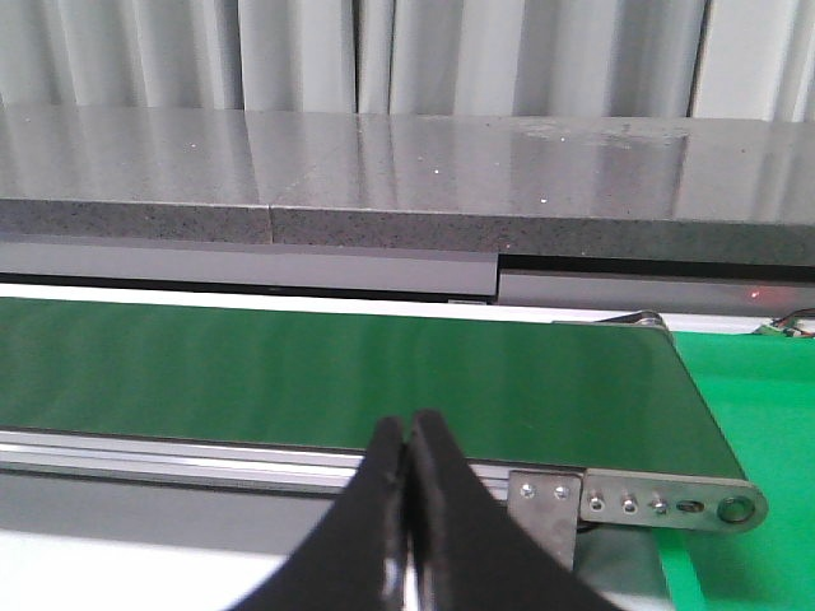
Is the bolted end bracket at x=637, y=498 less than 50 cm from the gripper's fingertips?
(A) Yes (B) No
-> (A) Yes
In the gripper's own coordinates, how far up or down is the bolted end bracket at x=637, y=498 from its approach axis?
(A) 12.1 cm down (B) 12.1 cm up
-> (A) 12.1 cm down
